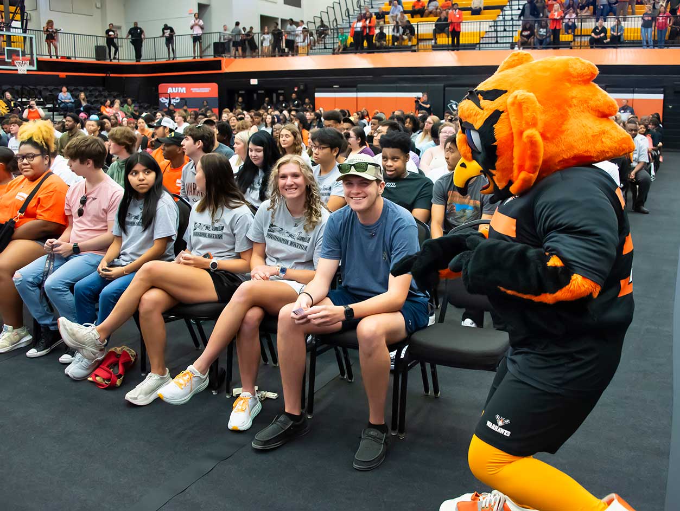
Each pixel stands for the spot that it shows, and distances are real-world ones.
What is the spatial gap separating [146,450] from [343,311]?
3.48 feet

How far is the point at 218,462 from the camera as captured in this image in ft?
8.87

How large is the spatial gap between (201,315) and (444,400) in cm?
134

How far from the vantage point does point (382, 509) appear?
2.36 metres

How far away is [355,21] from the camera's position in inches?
861

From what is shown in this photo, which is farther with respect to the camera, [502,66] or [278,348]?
[278,348]

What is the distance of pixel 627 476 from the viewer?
252 centimetres

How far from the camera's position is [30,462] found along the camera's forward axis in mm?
2734

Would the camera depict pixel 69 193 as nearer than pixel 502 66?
No

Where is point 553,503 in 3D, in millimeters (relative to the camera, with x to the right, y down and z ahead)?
(583, 677, 1746)

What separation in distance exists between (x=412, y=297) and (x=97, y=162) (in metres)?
2.29

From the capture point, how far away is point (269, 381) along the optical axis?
11.6ft

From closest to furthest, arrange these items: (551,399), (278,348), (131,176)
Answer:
(551,399) → (278,348) → (131,176)

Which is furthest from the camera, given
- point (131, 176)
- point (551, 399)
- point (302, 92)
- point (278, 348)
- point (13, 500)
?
point (302, 92)

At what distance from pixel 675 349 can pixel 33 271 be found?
360cm

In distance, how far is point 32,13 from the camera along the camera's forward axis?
23.3m

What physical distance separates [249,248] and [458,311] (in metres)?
1.87

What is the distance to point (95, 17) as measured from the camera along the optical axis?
25.1 m

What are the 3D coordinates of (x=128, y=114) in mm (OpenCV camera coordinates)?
(-5397, -3607, 16359)

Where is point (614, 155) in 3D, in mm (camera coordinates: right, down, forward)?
(728, -267, 1700)

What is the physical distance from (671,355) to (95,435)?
324 centimetres

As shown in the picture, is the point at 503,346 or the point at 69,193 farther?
the point at 69,193

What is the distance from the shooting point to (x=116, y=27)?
82.9ft
